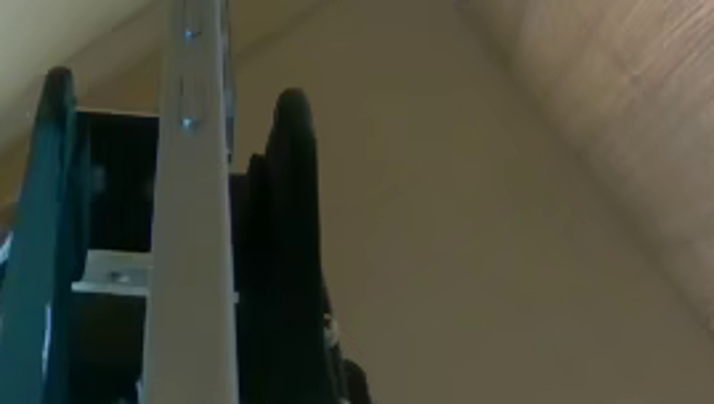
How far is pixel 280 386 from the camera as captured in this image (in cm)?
12.7

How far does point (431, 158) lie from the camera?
2.965ft

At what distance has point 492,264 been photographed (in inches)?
34.97

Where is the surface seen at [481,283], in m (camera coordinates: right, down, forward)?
(0.116, 0.076, 0.886)

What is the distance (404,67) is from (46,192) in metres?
0.817

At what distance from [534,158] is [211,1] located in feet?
2.633

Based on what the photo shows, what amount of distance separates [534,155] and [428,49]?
0.494ft

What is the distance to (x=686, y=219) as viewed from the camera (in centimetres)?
72.9

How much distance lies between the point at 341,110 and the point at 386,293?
0.632ft

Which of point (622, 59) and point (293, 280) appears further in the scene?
point (622, 59)

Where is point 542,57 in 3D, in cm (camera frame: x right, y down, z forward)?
(15.6, -12.6, 77.7)

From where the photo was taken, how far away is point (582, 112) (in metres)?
0.786

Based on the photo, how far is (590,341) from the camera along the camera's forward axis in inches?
34.52

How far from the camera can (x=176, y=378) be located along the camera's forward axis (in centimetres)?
7.1

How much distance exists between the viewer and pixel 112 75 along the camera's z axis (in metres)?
0.966

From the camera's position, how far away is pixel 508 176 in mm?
898

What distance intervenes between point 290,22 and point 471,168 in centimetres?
24.4

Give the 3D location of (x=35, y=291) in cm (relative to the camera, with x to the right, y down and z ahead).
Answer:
(-4.6, 1.3, 11.8)

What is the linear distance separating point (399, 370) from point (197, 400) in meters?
0.823
